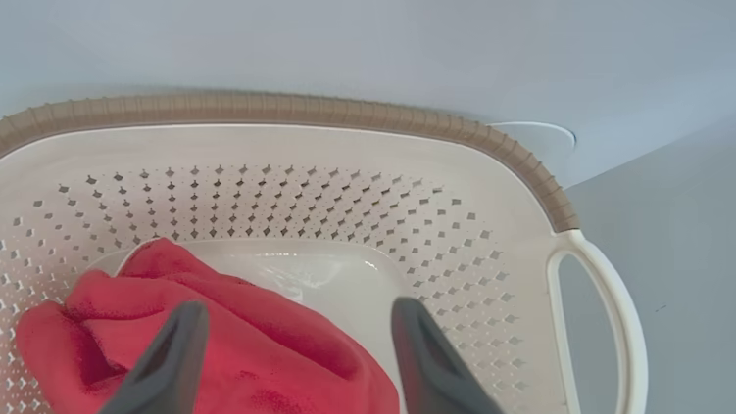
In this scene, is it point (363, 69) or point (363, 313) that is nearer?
point (363, 69)

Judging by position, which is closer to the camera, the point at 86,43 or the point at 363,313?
the point at 86,43

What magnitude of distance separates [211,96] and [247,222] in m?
0.105

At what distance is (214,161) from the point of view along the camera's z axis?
0.743 feet

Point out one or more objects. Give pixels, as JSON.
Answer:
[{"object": "crumpled red garment", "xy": [279, 402]}]

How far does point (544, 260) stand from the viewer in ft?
0.777

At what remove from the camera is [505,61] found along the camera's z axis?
20.1 cm

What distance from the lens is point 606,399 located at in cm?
44.0

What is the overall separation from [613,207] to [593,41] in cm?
35.4

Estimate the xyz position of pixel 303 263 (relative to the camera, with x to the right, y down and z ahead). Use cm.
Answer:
(-4.4, 3.9, 31.8)

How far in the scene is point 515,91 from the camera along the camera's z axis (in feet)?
0.741

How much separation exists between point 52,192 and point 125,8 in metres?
0.114

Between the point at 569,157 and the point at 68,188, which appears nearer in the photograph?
the point at 68,188

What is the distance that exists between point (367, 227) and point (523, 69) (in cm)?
13.5

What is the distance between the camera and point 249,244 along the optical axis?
1.000ft

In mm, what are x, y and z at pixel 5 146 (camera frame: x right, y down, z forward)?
(-155, -27, 183)

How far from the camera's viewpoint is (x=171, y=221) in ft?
0.881

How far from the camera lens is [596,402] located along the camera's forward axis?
43.6 cm
